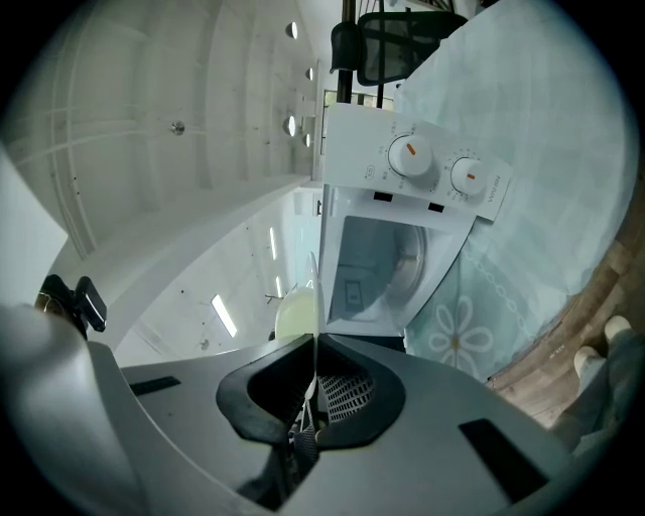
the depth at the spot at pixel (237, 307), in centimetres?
About 393.6 cm from the camera.

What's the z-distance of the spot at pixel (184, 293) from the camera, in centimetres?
231.7 cm from the camera.

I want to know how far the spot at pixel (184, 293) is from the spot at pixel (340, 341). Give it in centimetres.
roughly 350.7 cm

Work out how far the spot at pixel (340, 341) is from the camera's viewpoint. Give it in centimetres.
Somewhere near 9.1 cm.

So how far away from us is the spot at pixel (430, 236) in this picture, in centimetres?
The spot at pixel (430, 236) sits about 25.2 cm away.

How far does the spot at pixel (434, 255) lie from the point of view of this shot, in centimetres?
It's roughly 24.0 cm from the lens.

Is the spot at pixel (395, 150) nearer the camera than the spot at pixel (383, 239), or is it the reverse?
The spot at pixel (395, 150) is the nearer one.

